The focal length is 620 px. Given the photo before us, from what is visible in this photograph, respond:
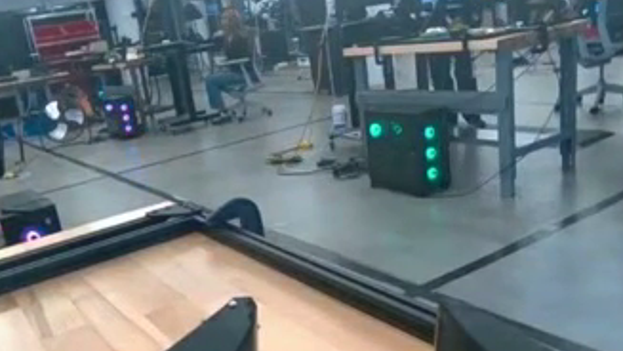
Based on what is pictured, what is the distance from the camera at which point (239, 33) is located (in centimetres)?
536.5

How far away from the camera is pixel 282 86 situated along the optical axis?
552.2 cm

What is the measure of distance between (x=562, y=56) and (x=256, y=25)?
2.552m

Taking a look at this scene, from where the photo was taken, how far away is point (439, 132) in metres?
3.573

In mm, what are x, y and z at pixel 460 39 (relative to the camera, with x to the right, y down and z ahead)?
(793, -722, 3432)

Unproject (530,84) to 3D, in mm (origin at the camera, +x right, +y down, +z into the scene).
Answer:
(1505, -612, 4389)

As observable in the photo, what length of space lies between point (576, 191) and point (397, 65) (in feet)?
4.556

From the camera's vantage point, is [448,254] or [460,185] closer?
[448,254]

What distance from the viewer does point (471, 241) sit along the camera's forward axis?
2.897 meters

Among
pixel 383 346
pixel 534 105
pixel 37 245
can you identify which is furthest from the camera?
pixel 534 105

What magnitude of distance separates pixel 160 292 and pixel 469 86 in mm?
3388

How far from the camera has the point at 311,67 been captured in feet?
16.713

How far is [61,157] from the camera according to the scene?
16.588 ft

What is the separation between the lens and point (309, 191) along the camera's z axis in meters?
4.009

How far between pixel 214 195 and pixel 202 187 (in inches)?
7.72

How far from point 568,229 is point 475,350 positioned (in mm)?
3061

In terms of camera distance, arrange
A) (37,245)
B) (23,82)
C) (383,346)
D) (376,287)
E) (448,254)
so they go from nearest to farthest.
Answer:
1. (383,346)
2. (376,287)
3. (37,245)
4. (448,254)
5. (23,82)

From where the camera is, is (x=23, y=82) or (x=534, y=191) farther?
(x=23, y=82)

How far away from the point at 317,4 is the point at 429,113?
1.791m

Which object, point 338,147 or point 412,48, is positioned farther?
point 338,147

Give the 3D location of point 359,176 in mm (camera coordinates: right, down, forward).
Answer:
(316, 15, 4202)

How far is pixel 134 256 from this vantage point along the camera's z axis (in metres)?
0.753

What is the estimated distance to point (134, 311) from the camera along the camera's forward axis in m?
0.595
